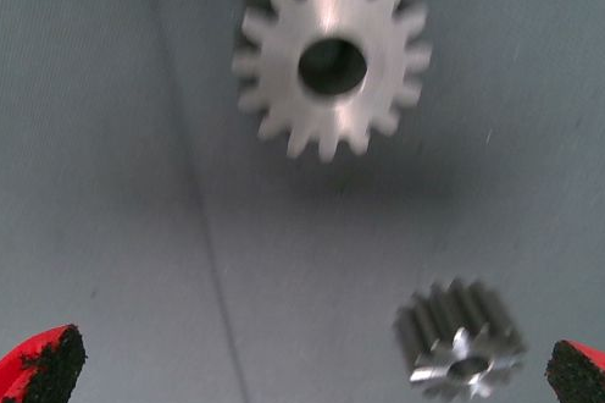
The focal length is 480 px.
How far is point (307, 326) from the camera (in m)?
0.180
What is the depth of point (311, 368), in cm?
19.6
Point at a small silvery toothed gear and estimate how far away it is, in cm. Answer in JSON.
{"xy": [332, 65], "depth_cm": 11.7}
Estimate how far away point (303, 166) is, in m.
0.138
